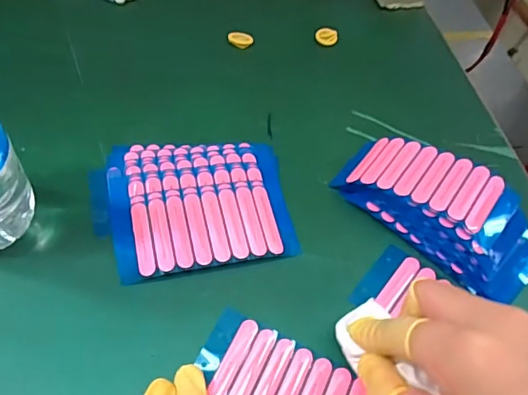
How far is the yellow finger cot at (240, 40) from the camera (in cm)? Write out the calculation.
Edges: (227, 38), (253, 42)
True size ≈ 2.4 cm
Size in the image = √((253 - 227)² + (42 - 38)²) = 26 px
Focal length ≈ 490 px
Depth = focal length · true size / size in the image = 490 · 2.4 / 26 = 45.2 cm
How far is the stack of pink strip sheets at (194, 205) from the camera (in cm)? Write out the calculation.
Edges: (91, 213), (288, 213)
True size ≈ 13.4 cm
Size in the image = 288 - 91 = 197 px
Depth = focal length · true size / size in the image = 490 · 13.4 / 197 = 33.3 cm
